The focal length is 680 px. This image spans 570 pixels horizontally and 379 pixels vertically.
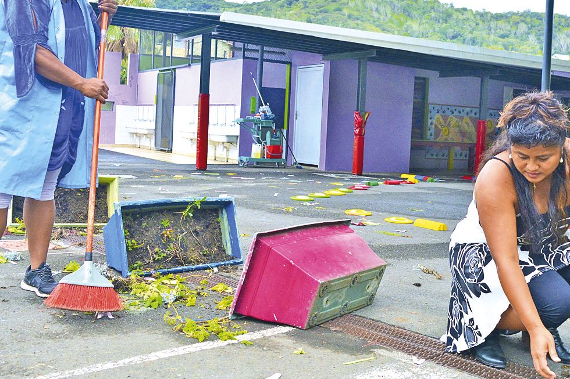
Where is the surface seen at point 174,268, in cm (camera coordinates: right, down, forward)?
(-78, 56, 497)

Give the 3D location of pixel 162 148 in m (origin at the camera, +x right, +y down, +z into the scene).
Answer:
(-4.88, -1.67, 28.01)

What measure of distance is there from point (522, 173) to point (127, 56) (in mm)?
38655

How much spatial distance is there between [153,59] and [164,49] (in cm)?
166

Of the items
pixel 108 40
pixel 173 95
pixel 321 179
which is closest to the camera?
pixel 321 179

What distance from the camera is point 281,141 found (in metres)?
20.6

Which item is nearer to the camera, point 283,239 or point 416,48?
point 283,239

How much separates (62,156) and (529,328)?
9.34 ft

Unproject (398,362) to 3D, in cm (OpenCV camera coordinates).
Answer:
(56, 86, 337)

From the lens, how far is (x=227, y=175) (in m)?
16.0

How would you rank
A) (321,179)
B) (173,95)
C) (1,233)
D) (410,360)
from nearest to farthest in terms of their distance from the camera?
(410,360)
(1,233)
(321,179)
(173,95)

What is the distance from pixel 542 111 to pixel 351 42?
14.9 meters

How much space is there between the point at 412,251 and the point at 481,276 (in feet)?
11.6

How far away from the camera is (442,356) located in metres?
3.48

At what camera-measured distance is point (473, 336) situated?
3.35 m

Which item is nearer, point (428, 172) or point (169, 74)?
point (428, 172)

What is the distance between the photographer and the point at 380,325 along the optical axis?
4018mm

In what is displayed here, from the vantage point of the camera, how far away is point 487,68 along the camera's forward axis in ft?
63.2

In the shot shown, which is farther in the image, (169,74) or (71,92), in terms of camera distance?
(169,74)

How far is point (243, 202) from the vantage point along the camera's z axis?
10.3 metres

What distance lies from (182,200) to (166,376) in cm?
220

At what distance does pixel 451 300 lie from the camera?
11.4 feet

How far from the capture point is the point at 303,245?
12.5 ft
